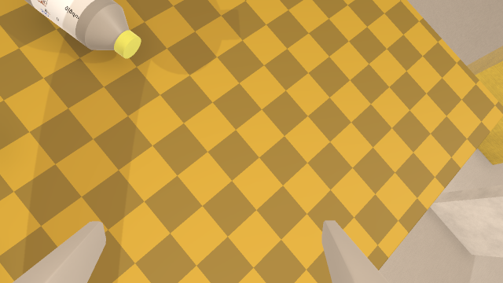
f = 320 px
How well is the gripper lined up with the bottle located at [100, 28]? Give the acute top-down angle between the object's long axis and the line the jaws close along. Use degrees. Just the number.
35
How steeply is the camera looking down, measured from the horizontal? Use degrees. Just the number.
70
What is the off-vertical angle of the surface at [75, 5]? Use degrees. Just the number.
69
